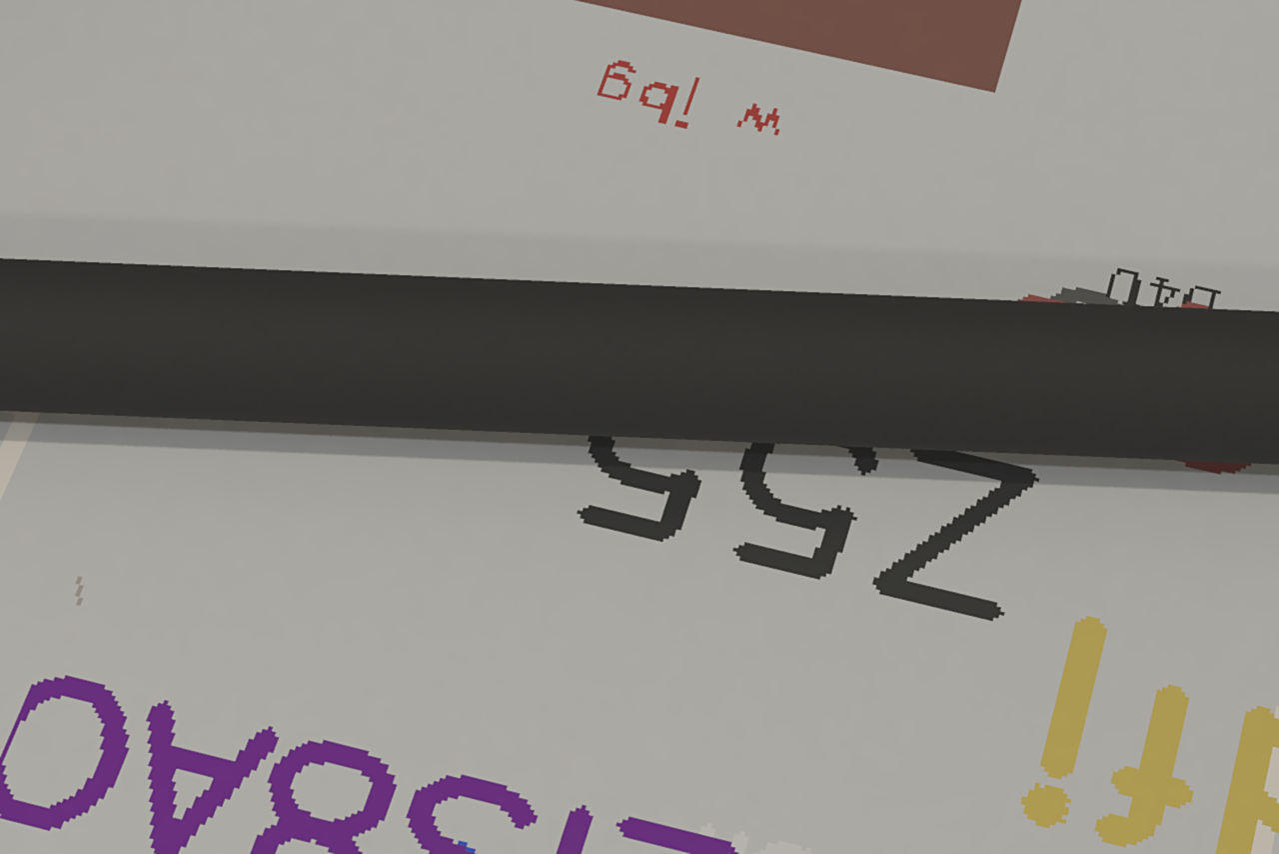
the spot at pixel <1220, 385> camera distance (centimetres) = 59.8
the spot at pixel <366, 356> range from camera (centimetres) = 59.9
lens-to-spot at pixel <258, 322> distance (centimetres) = 60.0
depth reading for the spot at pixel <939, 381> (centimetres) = 59.8
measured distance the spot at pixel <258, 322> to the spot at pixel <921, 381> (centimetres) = 10.5
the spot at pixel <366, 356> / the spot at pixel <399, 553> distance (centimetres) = 3.2
